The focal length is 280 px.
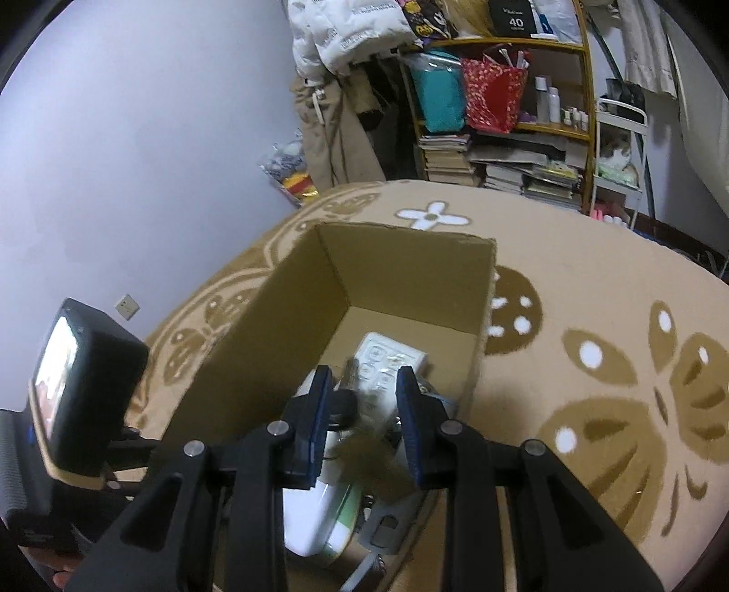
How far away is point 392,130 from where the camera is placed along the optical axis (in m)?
1.053

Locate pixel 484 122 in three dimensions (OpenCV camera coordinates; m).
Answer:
(0.389, -0.580, 0.707)

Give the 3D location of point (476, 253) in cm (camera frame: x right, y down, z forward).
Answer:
(7.5, -3.3, 17.2)

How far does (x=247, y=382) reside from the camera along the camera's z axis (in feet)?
0.598

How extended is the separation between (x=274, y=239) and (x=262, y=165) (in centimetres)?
78.3

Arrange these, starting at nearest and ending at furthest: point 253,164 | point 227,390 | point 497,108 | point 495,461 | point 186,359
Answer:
1. point 495,461
2. point 227,390
3. point 186,359
4. point 497,108
5. point 253,164

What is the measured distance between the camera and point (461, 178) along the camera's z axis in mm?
977

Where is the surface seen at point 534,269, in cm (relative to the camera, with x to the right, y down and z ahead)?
(19.1, -3.7, 26.9)

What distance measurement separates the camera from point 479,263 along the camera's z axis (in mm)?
177

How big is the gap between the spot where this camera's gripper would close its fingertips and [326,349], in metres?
0.141

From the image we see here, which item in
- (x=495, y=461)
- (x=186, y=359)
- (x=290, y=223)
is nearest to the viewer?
(x=495, y=461)

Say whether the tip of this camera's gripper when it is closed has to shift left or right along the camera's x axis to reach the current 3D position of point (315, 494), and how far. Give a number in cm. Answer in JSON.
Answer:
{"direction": "left", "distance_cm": 3.1}

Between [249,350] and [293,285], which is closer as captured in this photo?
[249,350]

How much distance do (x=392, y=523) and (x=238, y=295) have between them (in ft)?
1.195

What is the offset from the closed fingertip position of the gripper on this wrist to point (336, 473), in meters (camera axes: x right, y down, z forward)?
(-0.018, 0.068, 0.020)

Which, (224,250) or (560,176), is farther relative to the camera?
(224,250)

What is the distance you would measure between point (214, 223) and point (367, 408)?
1.167m

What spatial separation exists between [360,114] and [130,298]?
1201 millimetres

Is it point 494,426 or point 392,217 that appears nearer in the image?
point 494,426

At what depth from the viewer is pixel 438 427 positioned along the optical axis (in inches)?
3.04

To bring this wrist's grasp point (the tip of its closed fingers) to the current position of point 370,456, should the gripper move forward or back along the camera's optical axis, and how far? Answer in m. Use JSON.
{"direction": "forward", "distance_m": 0.025}

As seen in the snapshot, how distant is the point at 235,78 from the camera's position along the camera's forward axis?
2.736 feet

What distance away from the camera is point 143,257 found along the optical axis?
865mm

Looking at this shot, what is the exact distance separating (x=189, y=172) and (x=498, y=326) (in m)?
1.192

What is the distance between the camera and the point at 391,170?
1147 mm

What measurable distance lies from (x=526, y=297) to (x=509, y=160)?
0.856 meters

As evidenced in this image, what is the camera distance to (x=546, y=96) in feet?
1.997
